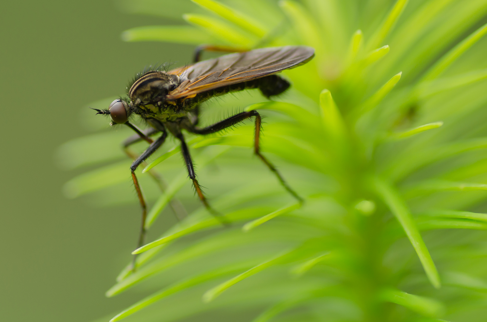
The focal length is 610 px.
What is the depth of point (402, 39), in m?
0.030
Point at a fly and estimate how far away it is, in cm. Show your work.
Position in the image: (187, 98)
Opposite edges: (125, 143), (310, 47)
Apparent size = sqrt((310 - 125)^2 + (143 - 47)^2) = 208 px
True size: about 1.3 cm
Depth = focal length * true size / apparent size = 610 * 1.3 / 208 = 3.8 cm
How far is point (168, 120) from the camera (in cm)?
4.0
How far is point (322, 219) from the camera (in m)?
0.032
